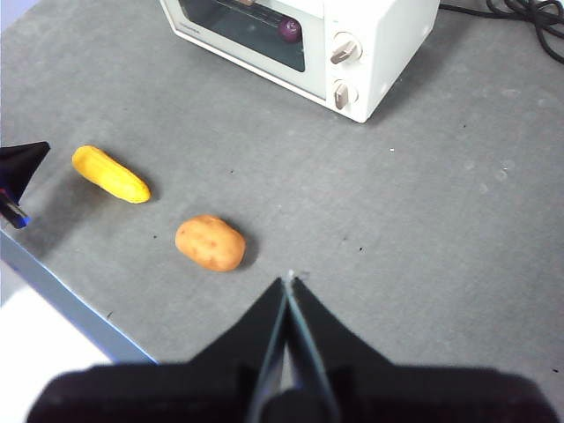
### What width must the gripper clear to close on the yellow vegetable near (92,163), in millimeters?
41

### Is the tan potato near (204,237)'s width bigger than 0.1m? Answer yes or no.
no

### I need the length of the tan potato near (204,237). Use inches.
3.5

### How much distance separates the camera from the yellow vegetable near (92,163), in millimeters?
558

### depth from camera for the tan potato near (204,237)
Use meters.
0.479

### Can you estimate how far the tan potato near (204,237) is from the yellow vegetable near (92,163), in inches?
8.4

